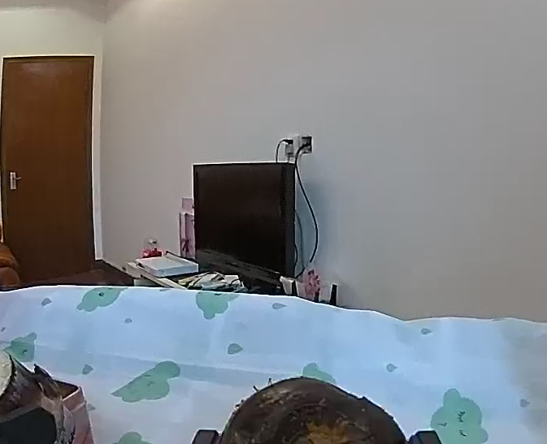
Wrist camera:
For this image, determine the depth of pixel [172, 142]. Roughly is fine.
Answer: 301 cm
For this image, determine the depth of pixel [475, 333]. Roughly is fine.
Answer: 39 cm
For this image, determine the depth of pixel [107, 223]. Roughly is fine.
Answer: 418 cm
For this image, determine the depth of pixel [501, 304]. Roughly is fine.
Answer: 129 cm
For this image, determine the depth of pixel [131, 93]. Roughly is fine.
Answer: 363 cm
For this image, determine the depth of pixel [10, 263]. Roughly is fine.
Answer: 316 cm
